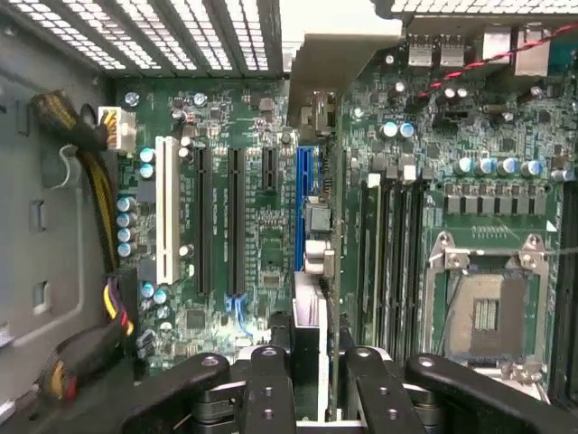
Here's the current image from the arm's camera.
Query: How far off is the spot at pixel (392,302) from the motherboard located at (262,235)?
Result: 9 centimetres
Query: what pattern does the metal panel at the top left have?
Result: it has rows of small holes in a grid, with light showing through them.
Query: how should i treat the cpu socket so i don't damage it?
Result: keep fingers and tools off the contacts inside it, since they're easily bent or dirtied.
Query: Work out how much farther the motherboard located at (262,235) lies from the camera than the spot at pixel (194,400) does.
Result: 13 centimetres
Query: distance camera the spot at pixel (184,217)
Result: 22 centimetres
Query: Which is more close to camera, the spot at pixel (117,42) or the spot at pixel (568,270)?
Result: the spot at pixel (117,42)
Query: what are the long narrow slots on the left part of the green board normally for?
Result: plugging in expansion cards
